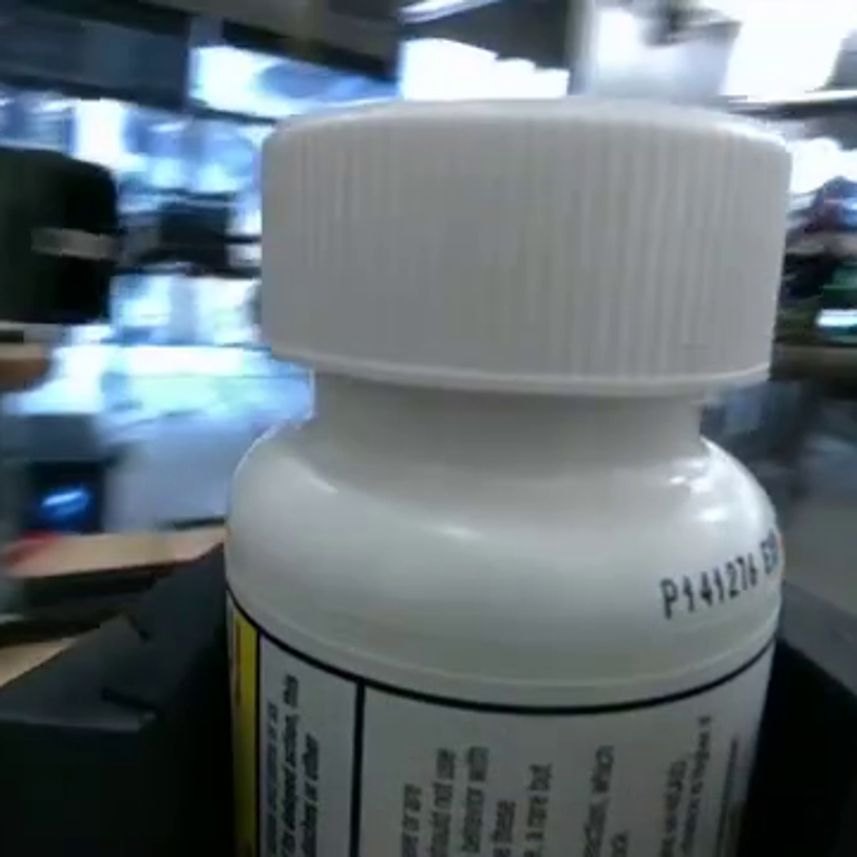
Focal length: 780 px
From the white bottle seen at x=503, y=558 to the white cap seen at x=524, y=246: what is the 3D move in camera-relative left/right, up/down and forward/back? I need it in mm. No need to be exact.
1 mm right; 21 mm up; 2 mm back

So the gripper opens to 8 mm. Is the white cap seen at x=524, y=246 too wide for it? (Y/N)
Y

